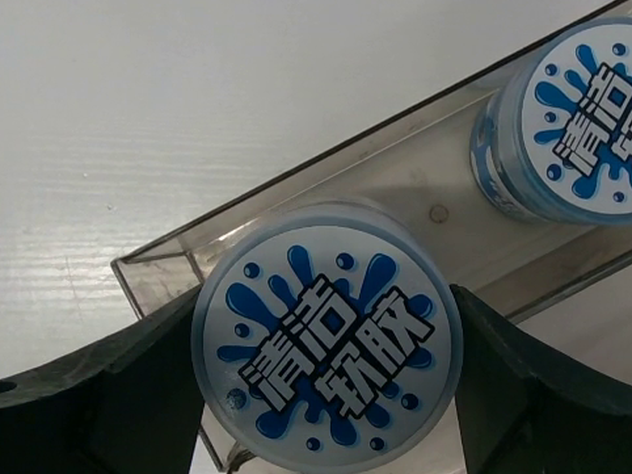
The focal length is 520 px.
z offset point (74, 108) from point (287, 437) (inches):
4.7
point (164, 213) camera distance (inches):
9.3
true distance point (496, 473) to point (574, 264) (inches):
6.2
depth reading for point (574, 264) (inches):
8.8
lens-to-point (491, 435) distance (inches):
3.8
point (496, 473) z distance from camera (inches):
3.7
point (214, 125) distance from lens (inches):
9.2
